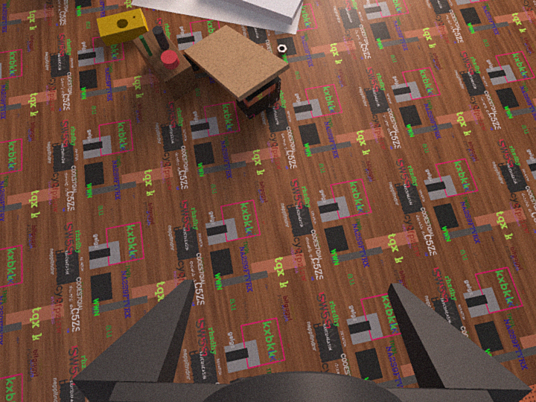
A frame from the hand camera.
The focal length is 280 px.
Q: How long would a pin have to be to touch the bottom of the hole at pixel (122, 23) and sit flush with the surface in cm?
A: 1
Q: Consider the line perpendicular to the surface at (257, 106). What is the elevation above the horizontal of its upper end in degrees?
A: 0
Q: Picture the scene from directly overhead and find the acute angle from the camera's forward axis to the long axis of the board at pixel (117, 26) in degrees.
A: 70
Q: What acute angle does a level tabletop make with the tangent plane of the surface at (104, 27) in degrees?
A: 0
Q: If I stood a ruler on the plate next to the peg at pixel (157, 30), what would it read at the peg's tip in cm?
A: 3
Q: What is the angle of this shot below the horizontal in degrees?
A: 76
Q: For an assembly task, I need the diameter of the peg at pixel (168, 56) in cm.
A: 2
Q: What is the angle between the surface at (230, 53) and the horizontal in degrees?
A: 21
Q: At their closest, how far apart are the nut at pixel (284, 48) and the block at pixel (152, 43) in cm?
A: 13
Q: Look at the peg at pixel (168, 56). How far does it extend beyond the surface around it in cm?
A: 1
